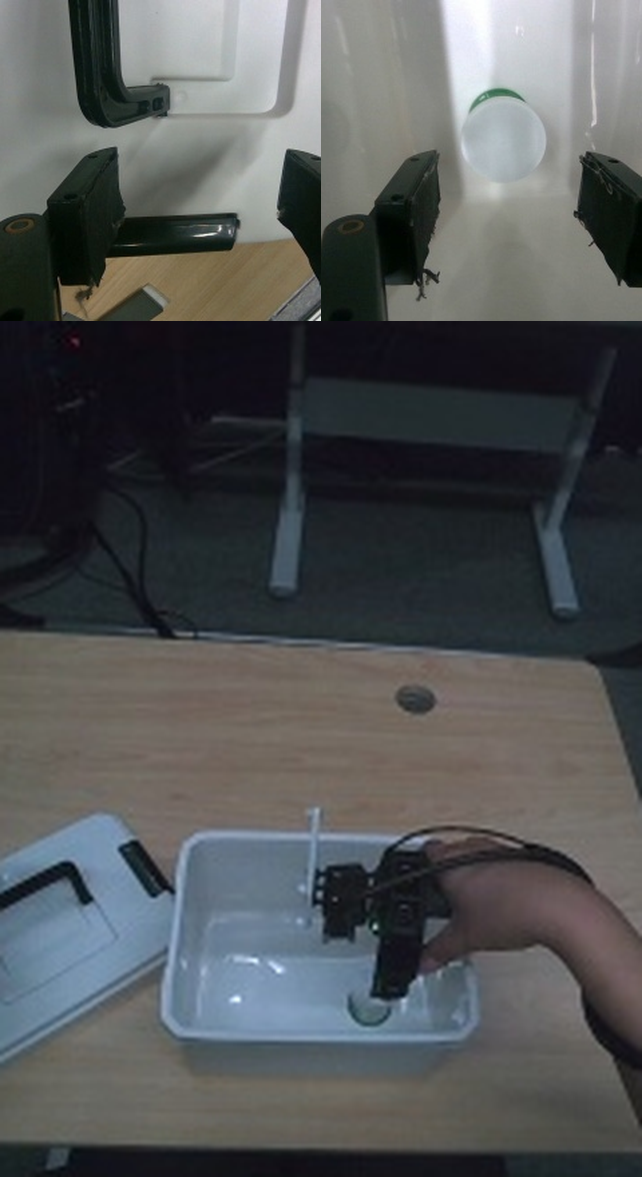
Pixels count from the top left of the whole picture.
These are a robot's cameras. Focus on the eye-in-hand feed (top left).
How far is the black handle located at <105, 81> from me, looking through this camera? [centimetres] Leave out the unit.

7.6

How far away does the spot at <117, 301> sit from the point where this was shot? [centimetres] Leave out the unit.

17.4

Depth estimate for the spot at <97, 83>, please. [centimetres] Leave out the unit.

7.2

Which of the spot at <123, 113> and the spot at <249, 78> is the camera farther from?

spot at <249, 78>

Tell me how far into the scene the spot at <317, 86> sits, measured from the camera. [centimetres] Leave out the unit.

11.8

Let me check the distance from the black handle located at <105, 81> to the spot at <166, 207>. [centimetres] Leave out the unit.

7.1

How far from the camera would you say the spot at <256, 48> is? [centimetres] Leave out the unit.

11.5

